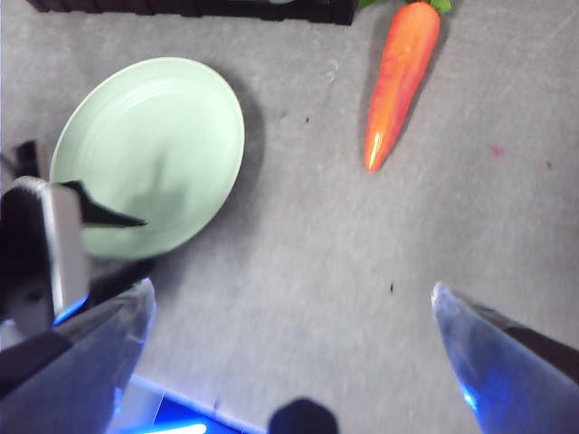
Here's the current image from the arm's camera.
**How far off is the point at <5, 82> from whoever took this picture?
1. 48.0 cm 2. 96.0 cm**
1.

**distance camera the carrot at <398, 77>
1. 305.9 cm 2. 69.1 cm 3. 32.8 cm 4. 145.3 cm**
3.

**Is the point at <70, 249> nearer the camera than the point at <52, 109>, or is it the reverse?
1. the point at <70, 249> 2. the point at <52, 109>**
1.

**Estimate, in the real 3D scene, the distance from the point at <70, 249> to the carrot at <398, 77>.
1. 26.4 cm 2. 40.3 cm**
1.

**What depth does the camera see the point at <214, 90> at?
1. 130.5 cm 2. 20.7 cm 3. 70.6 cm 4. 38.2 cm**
4.

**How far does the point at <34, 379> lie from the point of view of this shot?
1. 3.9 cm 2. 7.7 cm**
2.

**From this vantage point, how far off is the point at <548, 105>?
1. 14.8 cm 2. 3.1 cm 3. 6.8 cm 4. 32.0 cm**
4.

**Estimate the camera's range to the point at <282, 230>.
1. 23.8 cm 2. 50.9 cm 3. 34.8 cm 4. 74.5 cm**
3.

